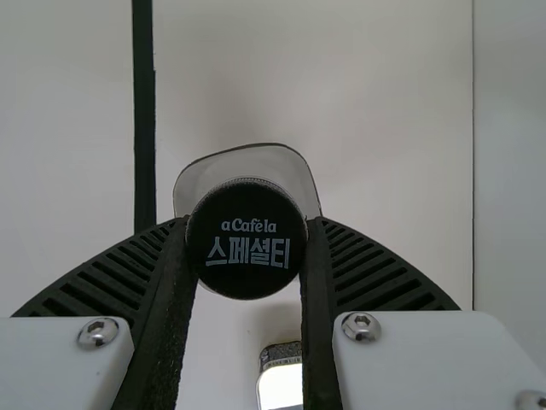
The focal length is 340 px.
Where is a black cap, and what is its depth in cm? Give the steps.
Position in the image: (247, 228)
Opposite edges: (246, 178), (246, 299)
Apparent size = 299 - 178 = 121 px
Actual size ≈ 3.9 cm
Depth = focal length · actual size / apparent size = 340 · 3.9 / 121 = 11.0 cm
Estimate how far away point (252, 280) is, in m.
0.107
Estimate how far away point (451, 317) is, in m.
0.066
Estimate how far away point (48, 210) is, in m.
0.297
